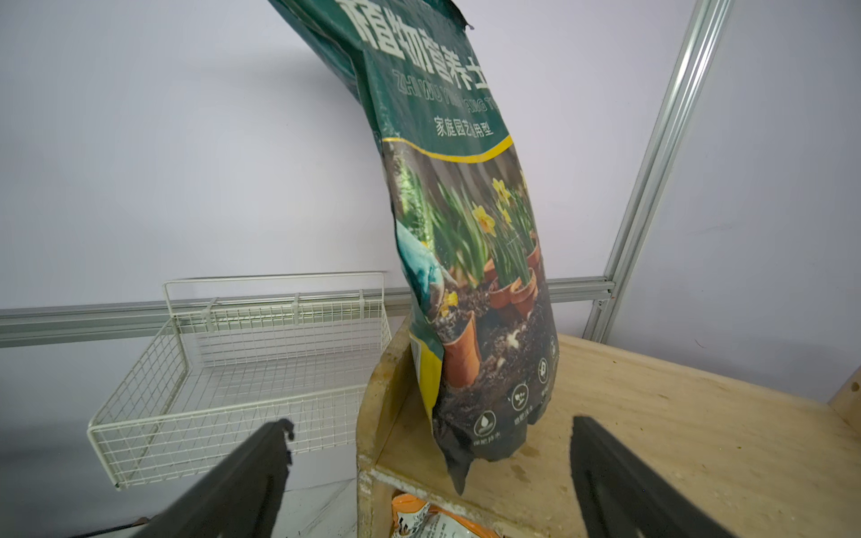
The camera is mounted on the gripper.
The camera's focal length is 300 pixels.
Prompt: How should I move, left or right, to get my gripper in line with the bag at (396, 49)?
Response: Left.

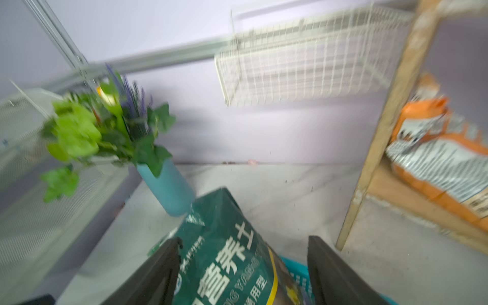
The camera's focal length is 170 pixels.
Prompt: How should I move, left or right, to get my gripper in line with the basket at (261, 71)?
Response: Right.

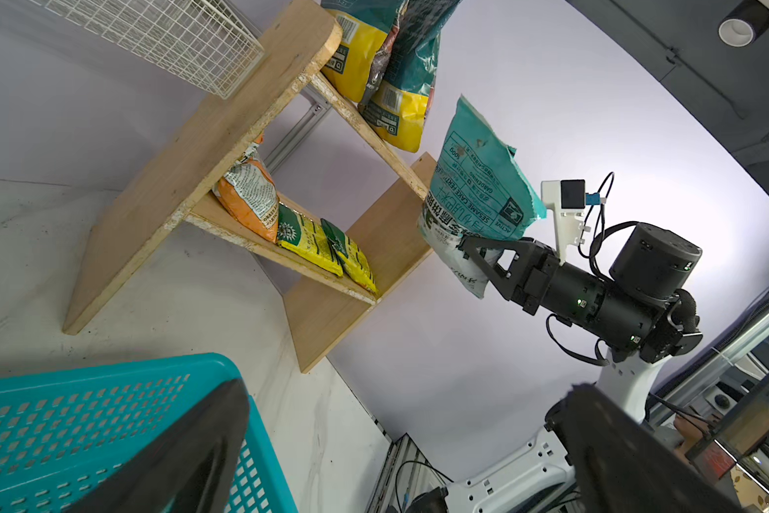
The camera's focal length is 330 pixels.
Prompt: How should I move, left or right, to get my gripper in line with the orange bag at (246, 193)?
Response: Left.

